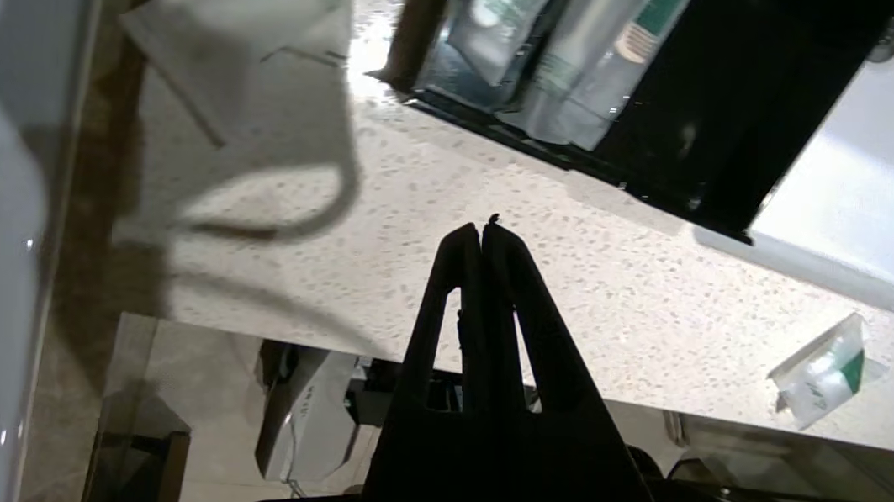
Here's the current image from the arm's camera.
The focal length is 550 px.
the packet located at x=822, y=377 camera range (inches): 16
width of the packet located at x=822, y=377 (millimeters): 51
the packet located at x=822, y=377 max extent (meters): 0.08
